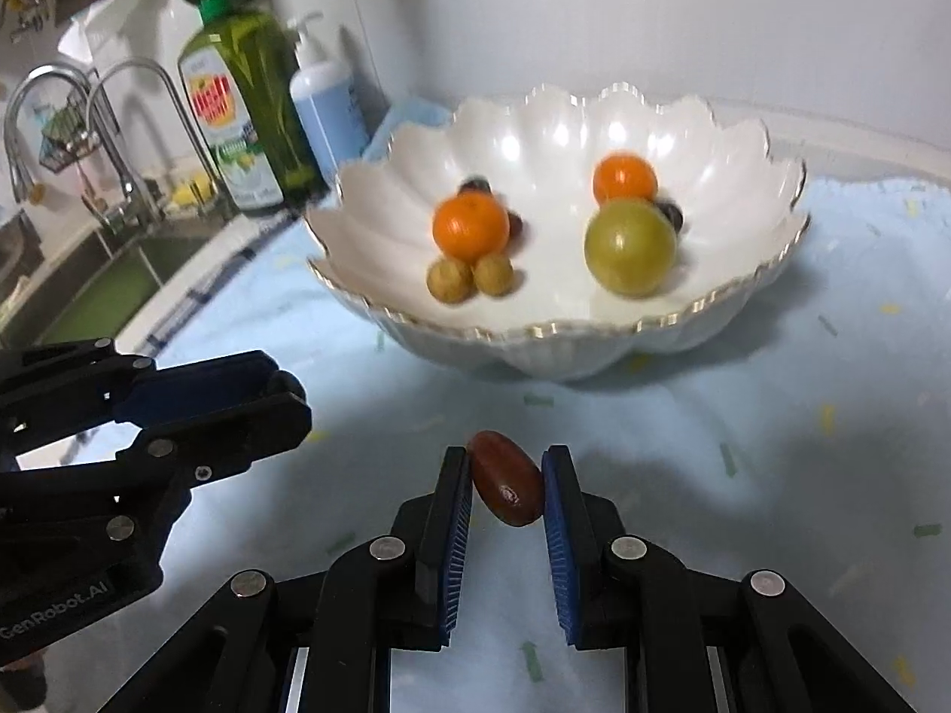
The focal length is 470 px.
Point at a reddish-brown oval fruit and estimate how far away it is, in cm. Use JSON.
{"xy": [507, 489], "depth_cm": 11.5}
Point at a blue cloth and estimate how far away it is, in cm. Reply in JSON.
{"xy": [839, 442], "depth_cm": 16.3}
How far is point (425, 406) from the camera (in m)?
0.223
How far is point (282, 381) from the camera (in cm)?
13.7
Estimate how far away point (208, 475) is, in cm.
10.2
